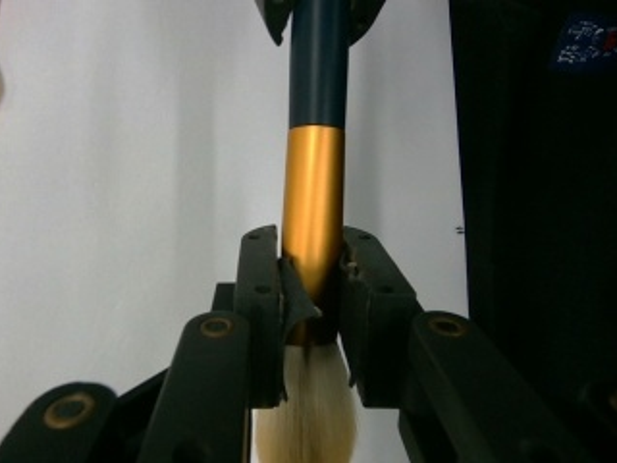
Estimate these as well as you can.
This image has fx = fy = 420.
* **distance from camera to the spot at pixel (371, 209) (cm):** 17.1
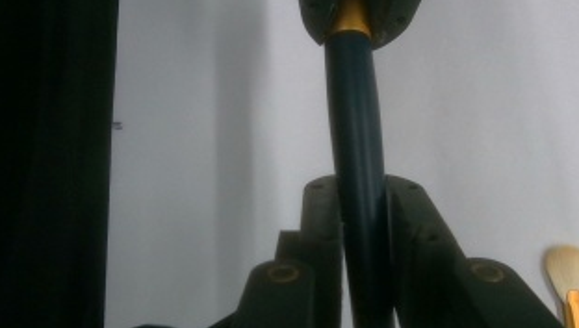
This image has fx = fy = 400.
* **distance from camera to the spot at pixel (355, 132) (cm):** 8.2
